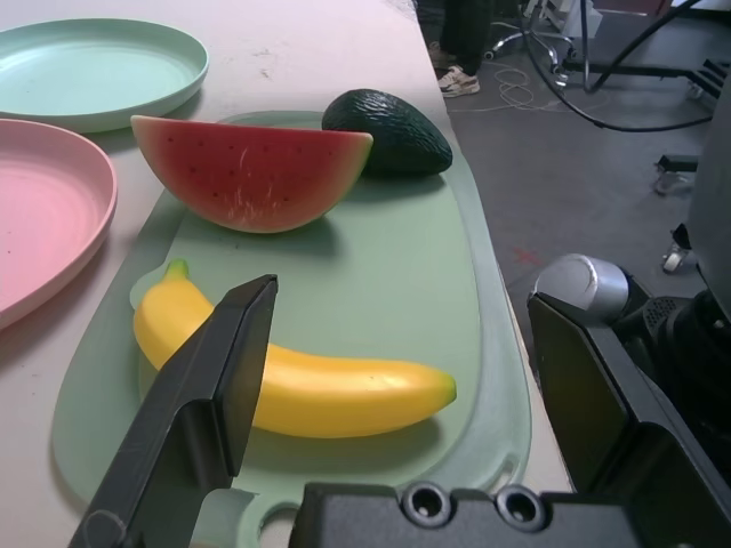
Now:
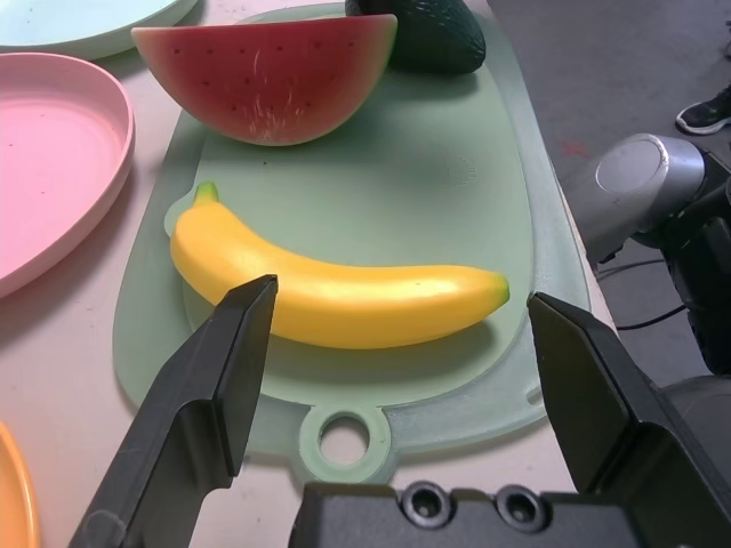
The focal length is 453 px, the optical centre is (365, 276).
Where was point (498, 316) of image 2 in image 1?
[445, 414]
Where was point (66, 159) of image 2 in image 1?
[40, 222]
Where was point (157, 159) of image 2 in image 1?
[132, 231]
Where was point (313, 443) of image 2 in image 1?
[252, 535]
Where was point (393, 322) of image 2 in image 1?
[345, 413]
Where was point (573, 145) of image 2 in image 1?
[525, 253]
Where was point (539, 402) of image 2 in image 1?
hidden
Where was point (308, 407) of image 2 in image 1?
[252, 495]
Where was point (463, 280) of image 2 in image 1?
[414, 376]
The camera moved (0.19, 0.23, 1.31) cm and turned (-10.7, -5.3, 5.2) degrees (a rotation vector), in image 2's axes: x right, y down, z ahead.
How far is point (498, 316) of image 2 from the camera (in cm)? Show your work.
Match in image 1: (445, 414)
Lens distortion: small
With the camera's turn undone = (445, 414) rotated by (10.7, 5.3, -5.2) degrees = (494, 318)
Parallax in x = 494 - 498 = -4 px, too small to triangulate
Depth ~ 20.4 cm
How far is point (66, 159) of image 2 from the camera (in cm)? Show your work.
Match in image 1: (40, 222)
Lens distortion: small
With the camera's turn undone = (40, 222) rotated by (10.7, 5.3, -5.2) degrees = (83, 167)
Parallax in x = 83 - 66 = 17 px
Pixels from centre = 83 - 365 = -282 px
Depth = (focal length * move right - pixels from centre * move ahead) / parallax = (453 * 0.19 - (-282) * 1.31) / 17 = (86.07 - (-369.42)) / 17 = 455.49 / 17 = 26.8 cm
